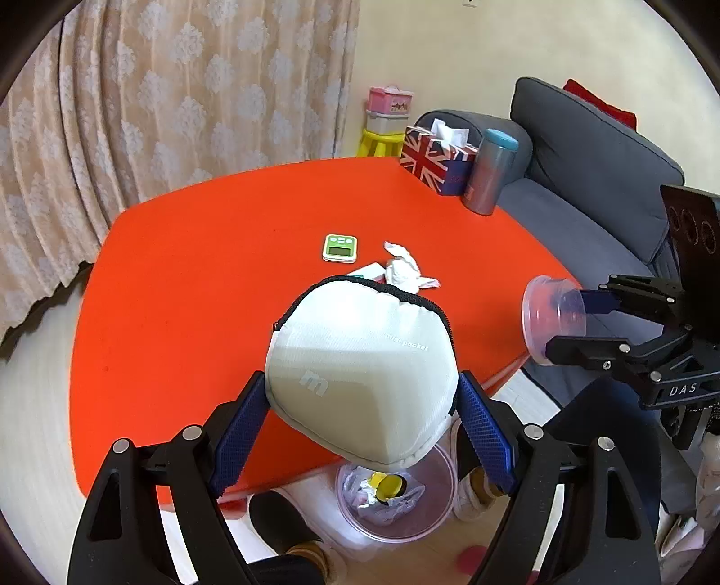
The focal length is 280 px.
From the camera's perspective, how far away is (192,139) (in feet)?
2.593

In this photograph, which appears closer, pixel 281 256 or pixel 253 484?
pixel 253 484

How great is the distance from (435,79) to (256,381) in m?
1.738

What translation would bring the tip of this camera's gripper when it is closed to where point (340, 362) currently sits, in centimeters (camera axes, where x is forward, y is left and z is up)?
(-1.9, 0.9, 1.1)

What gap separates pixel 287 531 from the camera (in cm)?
40.6

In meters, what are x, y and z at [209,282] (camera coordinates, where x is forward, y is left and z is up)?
(0.283, 0.178, 0.026)

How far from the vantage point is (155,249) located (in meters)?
0.309

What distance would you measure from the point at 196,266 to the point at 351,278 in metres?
0.261

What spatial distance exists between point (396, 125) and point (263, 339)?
1.586 meters

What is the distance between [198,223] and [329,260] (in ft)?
0.732

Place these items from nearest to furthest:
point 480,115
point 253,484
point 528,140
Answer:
point 253,484, point 480,115, point 528,140

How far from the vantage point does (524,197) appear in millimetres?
686

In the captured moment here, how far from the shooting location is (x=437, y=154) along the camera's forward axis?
1.492 feet

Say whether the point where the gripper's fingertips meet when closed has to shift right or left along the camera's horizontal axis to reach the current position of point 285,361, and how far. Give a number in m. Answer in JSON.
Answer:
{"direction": "left", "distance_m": 0.032}

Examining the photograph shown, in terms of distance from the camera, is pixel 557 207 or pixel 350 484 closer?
pixel 350 484

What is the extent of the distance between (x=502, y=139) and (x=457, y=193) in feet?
0.512

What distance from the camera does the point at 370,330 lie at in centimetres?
11.9

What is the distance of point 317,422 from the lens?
0.324 ft

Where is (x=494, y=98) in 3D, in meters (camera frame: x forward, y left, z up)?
(1.012, -0.673, 1.062)

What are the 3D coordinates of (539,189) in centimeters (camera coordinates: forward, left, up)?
(79.7, -64.2, 42.2)

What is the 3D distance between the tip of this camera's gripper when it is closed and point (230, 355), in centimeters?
15.8

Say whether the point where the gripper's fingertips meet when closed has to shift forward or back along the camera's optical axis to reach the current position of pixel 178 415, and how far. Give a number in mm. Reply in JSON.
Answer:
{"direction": "forward", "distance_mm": 53}

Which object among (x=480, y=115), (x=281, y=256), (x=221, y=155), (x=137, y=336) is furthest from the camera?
(x=221, y=155)

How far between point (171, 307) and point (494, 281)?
0.401m

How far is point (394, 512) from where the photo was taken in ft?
1.481

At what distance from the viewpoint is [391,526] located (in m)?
0.425
